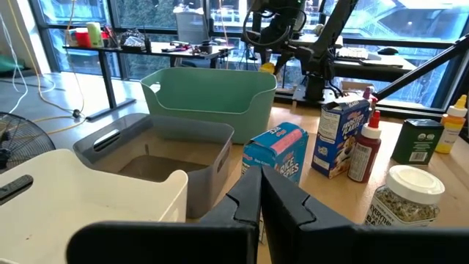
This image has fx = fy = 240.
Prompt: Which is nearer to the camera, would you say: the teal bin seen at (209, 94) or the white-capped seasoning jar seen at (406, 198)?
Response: white-capped seasoning jar

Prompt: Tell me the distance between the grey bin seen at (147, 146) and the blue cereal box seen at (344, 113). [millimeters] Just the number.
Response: 343

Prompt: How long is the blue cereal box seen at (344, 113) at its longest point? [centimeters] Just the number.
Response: 13.4

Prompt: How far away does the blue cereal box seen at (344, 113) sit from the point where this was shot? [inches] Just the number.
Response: 13.8

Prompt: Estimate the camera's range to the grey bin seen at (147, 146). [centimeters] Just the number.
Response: 44.2

